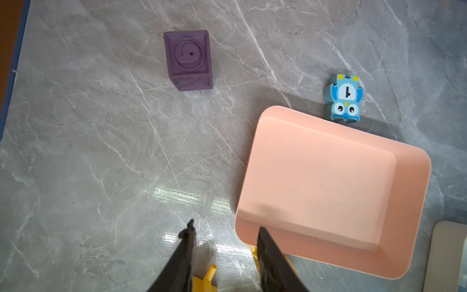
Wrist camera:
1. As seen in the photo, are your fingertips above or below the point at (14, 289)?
above
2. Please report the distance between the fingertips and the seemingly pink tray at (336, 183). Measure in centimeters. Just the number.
25.4
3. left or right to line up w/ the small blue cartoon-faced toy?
right
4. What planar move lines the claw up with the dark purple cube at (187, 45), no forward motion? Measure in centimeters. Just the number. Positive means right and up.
[-5.2, 9.9]
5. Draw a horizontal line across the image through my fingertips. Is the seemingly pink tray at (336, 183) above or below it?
above
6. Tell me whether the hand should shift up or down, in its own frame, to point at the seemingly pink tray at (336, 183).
down
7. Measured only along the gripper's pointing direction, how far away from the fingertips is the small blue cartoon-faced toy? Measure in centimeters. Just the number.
20.1
